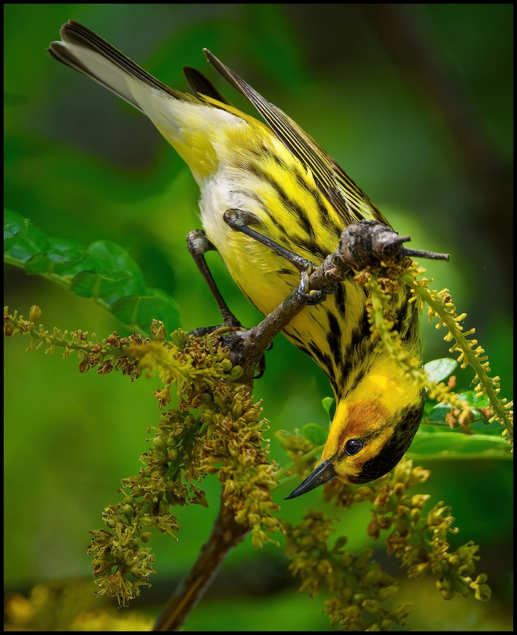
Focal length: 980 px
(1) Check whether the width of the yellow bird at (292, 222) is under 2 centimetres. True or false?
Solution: false
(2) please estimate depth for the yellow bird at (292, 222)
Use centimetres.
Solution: 24.9 centimetres
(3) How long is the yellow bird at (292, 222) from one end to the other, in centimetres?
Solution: 13.6 centimetres
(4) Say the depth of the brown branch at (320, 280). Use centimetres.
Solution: 19.4 centimetres
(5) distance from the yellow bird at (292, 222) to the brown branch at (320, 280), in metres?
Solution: 0.058 metres
